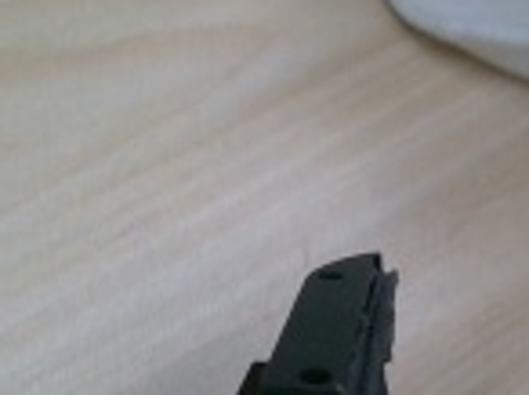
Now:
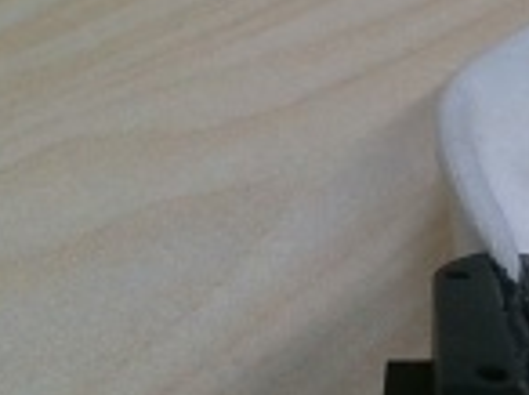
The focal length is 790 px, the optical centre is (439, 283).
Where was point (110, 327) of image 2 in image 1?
[121, 112]
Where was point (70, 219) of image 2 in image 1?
[92, 35]
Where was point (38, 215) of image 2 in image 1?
[65, 29]
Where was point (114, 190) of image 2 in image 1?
[129, 19]
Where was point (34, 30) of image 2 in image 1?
out of view
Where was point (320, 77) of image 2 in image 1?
out of view
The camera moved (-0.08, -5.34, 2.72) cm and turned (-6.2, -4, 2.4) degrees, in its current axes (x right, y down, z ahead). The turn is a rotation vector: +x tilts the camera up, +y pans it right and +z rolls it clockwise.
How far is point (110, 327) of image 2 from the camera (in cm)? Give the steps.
Match in image 1: (121, 112)
Lens distortion: small
Without the rotation = (121, 112) rotated by (6.2, 4, -2.4) degrees = (167, 38)
Parallax in y = 38 − 327 = -289 px
Pixels from centre = 38 − 283 = -245 px
Depth = (focal length × move down − pixels from centre × move ahead) / parallax = (790 × (-5.34) − (-245) × 2.72) / (-289) = (-4218.6 − (-666.4)) / (-289) = -3552.2 / (-289) = 12.3 cm
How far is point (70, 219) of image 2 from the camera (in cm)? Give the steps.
Match in image 1: (92, 35)
Lens distortion: small
Without the rotation = (92, 35) rotated by (6.2, 4, -2.4) degrees = (132, -40)
Parallax in y = -40 − 219 = -259 px
Pixels from centre = -40 − 283 = -323 px
Depth = (focal length × move down − pixels from centre × move ahead) / parallax = (790 × (-5.34) − (-323) × 2.72) / (-259) = (-4218.6 − (-878.56)) / (-259) = -3340.04 / (-259) = 12.9 cm
